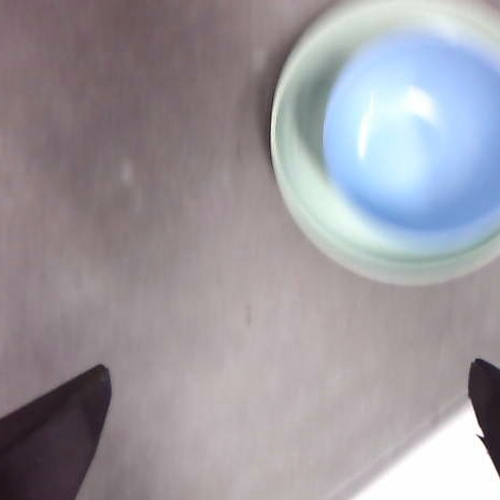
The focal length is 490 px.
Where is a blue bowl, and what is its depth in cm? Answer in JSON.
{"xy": [430, 131], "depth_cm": 36.3}
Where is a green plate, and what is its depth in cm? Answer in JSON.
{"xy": [342, 233], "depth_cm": 35.2}
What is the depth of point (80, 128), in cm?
34.5
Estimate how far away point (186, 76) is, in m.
0.350
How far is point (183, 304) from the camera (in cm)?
35.4
